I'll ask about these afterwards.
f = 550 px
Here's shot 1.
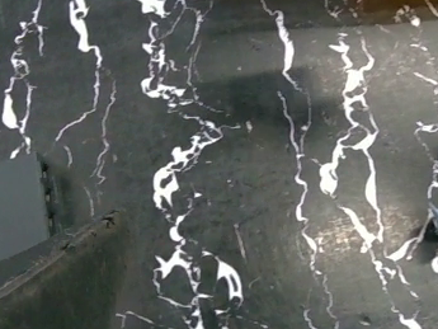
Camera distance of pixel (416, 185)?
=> 337 millimetres
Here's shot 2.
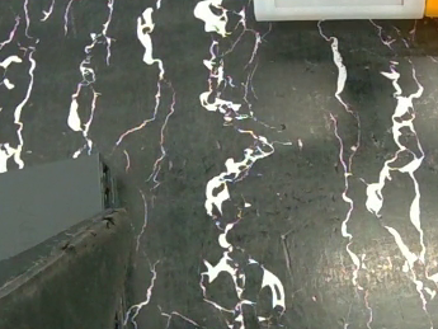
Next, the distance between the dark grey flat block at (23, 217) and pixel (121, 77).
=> 125 millimetres
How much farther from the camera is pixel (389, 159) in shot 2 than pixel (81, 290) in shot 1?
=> 240 millimetres
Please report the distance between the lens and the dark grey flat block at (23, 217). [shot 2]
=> 371 millimetres
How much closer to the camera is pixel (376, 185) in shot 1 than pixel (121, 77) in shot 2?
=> 86 millimetres
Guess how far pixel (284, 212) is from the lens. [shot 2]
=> 364 millimetres
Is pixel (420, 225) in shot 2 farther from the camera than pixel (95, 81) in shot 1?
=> no
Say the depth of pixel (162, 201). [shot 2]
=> 384 millimetres
